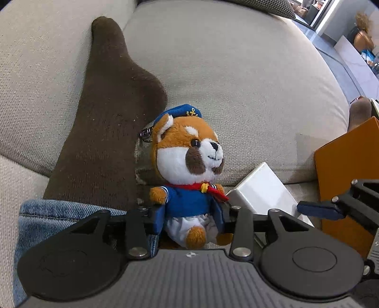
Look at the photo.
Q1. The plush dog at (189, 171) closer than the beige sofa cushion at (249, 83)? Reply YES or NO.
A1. YES

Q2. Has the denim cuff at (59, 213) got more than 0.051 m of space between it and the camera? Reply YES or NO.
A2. YES

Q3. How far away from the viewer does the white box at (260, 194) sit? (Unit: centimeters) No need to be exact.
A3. approx. 16 cm

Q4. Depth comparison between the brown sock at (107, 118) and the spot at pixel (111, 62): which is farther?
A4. the spot at pixel (111, 62)

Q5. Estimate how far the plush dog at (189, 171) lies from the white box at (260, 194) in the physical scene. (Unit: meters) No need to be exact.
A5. approx. 0.08 m

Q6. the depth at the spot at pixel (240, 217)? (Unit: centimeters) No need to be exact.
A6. approx. 9 cm

